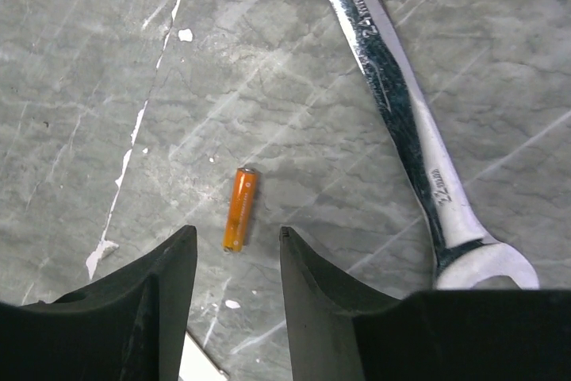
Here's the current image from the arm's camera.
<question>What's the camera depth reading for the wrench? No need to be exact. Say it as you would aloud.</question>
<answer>Fifteen centimetres</answer>
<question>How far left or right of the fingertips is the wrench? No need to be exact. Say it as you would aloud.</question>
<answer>Eleven centimetres right</answer>
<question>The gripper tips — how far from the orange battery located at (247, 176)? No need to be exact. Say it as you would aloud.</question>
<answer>Three centimetres</answer>
